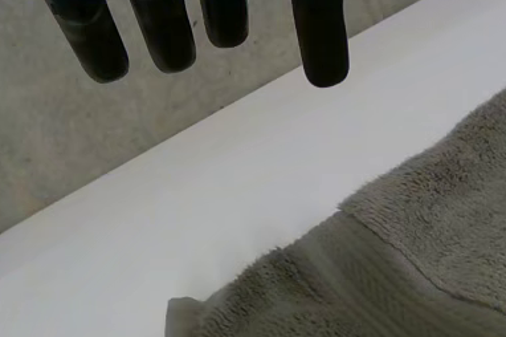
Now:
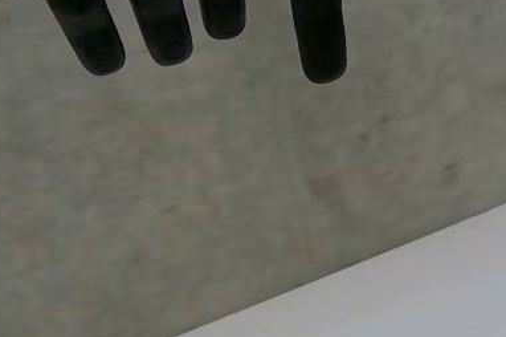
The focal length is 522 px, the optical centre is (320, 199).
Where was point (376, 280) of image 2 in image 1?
[436, 11]
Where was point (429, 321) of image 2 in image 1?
[500, 24]
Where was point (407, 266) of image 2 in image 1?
out of view
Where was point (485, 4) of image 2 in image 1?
out of view
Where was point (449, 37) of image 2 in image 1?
out of view
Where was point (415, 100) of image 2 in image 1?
out of view
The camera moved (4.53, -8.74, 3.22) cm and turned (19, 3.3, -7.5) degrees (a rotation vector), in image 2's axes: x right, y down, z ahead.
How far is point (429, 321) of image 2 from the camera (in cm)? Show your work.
Match in image 1: (500, 24)
Lens distortion: small
Corrected for the turn = (500, 24) rotated by (-19, -3.3, 7.5) degrees = (469, 225)
Disparity in y = 225 − 321 = -96 px
Pixels from centre = 225 − 199 = 26 px
Depth = (focal length × move down − pixels from centre × move ahead) ÷ disparity = (522 × (-8.74) − 26 × 3.22) ÷ (-96) = (-4562.28 − 83.72) ÷ (-96) = -4646 ÷ (-96) = 48.4 cm
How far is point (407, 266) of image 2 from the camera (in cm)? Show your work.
Match in image 1: out of view, so can't triangulate
Depth ≈ 61.8 cm
